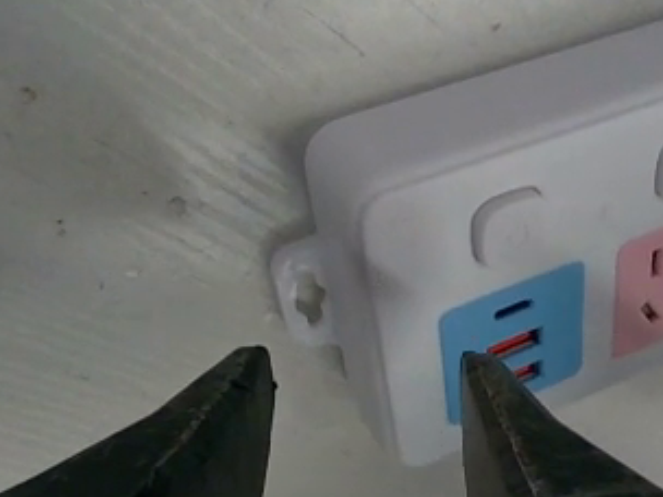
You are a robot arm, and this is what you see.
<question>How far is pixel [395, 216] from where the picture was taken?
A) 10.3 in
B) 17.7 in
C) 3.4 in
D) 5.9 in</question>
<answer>D</answer>
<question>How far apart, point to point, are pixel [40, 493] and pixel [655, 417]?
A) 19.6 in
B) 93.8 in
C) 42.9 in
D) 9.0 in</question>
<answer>D</answer>
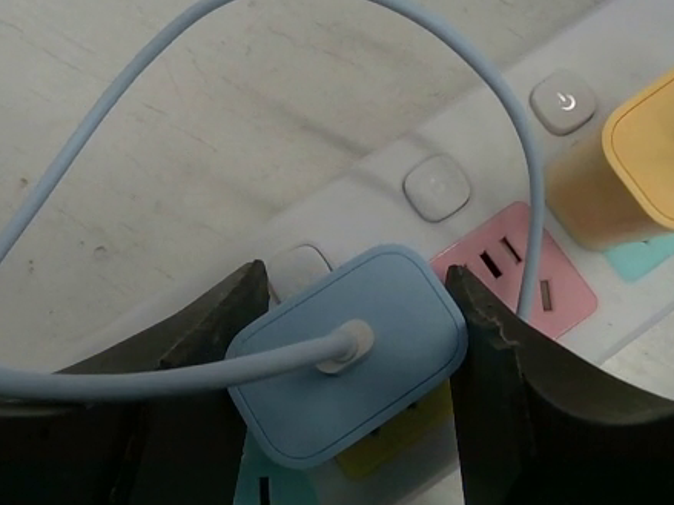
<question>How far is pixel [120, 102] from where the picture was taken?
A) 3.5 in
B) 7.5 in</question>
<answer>B</answer>
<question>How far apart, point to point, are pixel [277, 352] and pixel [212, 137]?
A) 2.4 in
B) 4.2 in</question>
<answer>B</answer>
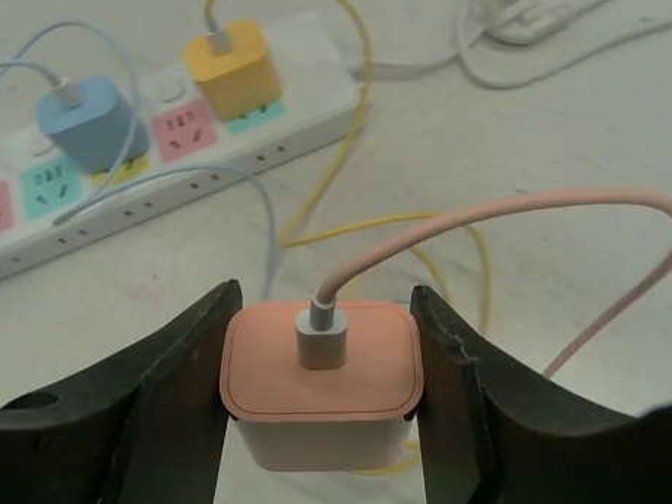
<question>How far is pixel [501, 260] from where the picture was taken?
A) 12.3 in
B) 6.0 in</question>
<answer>A</answer>
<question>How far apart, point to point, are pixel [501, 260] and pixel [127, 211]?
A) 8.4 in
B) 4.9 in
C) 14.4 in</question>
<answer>A</answer>
